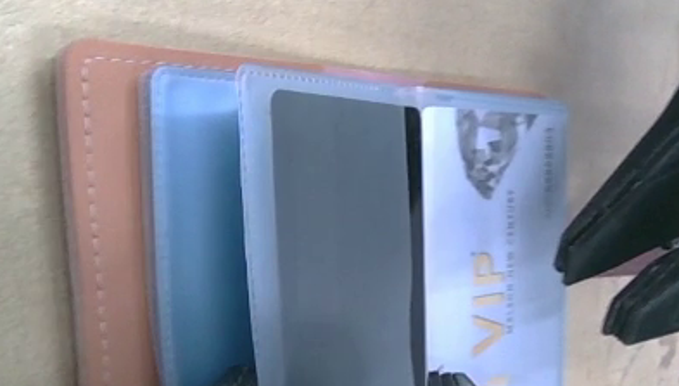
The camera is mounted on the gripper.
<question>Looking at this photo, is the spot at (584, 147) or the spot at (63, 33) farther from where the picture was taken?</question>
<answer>spot at (584, 147)</answer>
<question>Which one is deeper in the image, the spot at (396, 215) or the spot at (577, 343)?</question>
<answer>spot at (577, 343)</answer>
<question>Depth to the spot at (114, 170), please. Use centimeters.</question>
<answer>13.5</answer>
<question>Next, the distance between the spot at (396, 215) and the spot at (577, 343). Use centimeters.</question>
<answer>13.4</answer>
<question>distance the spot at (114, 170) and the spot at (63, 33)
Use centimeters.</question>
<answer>2.5</answer>
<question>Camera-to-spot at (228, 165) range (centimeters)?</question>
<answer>14.6</answer>
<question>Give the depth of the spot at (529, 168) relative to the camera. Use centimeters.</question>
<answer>21.0</answer>
